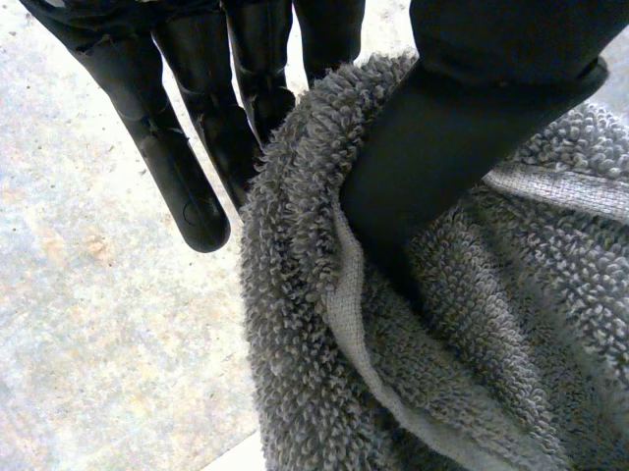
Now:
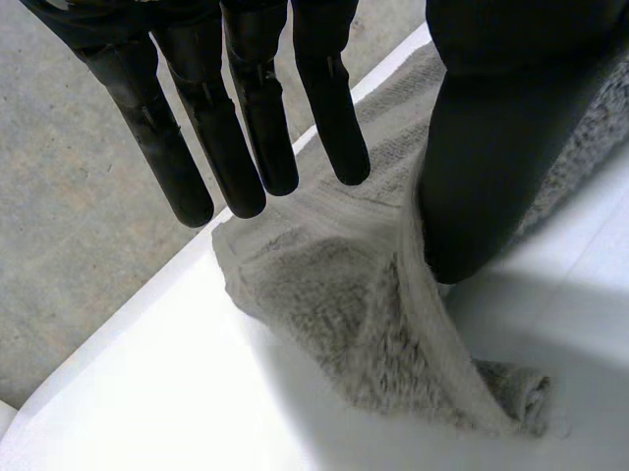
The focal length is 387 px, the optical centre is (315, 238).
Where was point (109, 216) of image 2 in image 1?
[160, 425]
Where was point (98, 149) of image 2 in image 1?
[171, 368]
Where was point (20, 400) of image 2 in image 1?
out of view
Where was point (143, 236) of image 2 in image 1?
[182, 447]
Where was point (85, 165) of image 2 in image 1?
[156, 379]
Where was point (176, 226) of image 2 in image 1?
[212, 441]
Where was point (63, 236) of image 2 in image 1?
[118, 438]
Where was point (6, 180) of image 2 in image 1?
[93, 384]
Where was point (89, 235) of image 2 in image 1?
[139, 439]
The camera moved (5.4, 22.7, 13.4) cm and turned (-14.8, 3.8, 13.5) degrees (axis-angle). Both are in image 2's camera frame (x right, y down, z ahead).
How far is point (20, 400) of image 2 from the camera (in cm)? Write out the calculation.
In image 1: out of view, so can't triangulate
Depth ~ 52.0 cm
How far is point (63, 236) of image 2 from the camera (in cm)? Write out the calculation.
In image 1: (118, 438)
Lens distortion: small
With the camera's turn undone = (118, 438) rotated by (14.8, -3.8, -13.5) degrees = (145, 368)
Shift in y = 368 - 236 = 132 px
Pixels from centre = 368 - 238 = 130 px
Depth = (focal length * move down - pixels from centre * move ahead) / shift = (387 * 22.7 - 130 * 13.4) / 132 = (8784.9 - 1742) / 132 = 7042.9 / 132 = 53.4 cm
